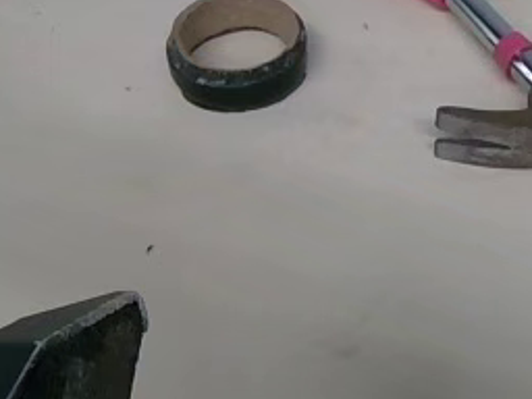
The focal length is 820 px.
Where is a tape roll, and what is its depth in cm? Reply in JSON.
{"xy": [258, 86], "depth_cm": 23.1}
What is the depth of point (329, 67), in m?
0.24
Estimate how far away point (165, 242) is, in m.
0.20
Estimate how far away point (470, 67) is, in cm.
23.9
